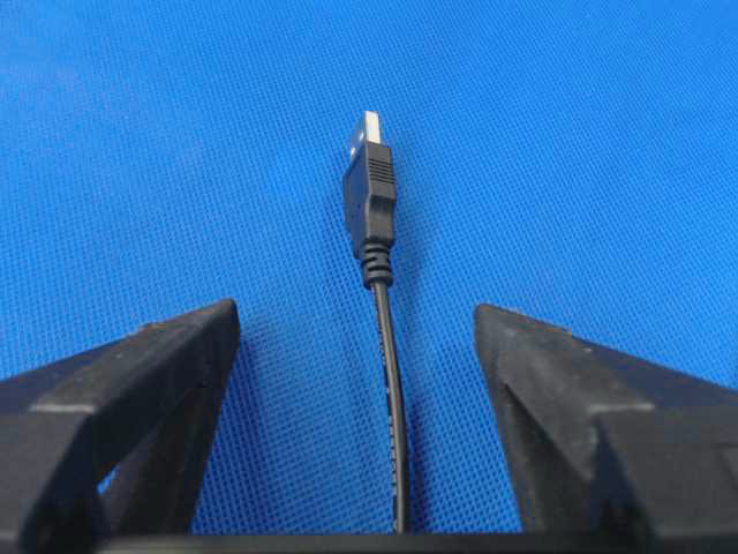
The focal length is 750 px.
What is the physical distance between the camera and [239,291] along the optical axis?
0.563 ft

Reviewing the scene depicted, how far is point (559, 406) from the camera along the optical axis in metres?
0.109

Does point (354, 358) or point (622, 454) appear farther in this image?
point (354, 358)

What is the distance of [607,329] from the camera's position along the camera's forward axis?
0.573ft

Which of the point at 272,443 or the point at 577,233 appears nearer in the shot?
the point at 272,443

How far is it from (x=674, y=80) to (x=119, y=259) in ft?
0.527

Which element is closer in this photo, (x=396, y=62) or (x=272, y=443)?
(x=272, y=443)

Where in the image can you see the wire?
(392, 380)

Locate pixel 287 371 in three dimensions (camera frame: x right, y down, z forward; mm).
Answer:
(-17, 18, 163)

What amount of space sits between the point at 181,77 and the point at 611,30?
12.6 centimetres

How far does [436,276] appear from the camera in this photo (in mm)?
178

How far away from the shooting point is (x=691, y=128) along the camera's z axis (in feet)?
0.680

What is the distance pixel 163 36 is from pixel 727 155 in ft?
0.519

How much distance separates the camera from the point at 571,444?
10.3 centimetres

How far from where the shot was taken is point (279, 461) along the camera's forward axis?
0.154 m

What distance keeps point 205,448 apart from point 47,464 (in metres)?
0.054

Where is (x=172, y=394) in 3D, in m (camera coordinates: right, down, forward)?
(-0.030, 0.017, 0.118)

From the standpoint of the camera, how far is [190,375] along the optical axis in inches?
4.98
